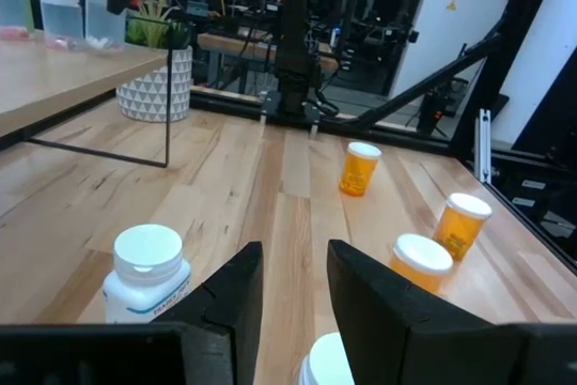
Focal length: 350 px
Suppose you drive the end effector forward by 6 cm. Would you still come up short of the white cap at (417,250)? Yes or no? Yes
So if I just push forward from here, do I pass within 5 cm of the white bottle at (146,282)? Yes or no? No
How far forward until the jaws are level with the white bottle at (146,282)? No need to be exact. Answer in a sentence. I'd say 7 cm.
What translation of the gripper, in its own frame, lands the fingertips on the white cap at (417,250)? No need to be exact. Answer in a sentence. It's 11 cm right, 8 cm down and 15 cm forward.
